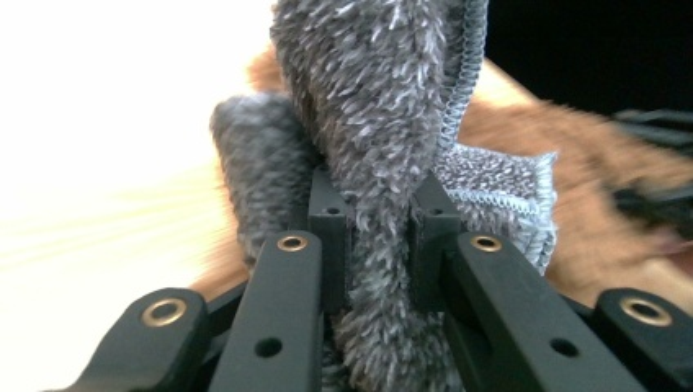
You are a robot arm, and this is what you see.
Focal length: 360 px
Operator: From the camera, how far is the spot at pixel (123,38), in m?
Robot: 0.299
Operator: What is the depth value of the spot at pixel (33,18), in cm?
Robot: 28.0
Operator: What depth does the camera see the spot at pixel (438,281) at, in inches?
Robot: 3.4
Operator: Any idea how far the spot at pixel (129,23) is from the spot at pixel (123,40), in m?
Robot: 0.029
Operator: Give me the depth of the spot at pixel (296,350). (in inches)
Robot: 2.0
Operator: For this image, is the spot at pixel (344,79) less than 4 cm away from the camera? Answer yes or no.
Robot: No.
